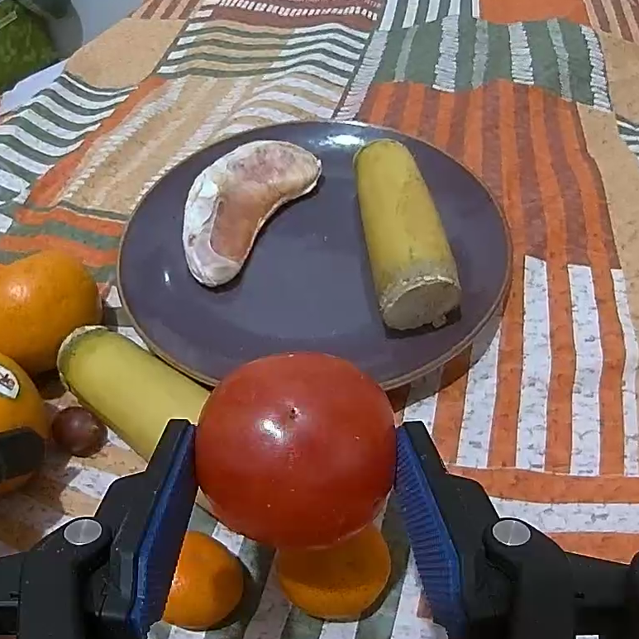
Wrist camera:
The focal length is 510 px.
Prompt: Quick check: is the tomato @ [295, 433] too wide for fingers that open to 70 mm?
Response: no

Prompt: Okay, so there's the tomato @ [295, 433]. Is the purple plate @ [304, 291] closer to the camera than that, or farther?
Response: farther

Prompt: Ignoring horizontal offset, is the purple plate @ [304, 291] down or up from the tomato @ [295, 433] in the frame?
Response: up

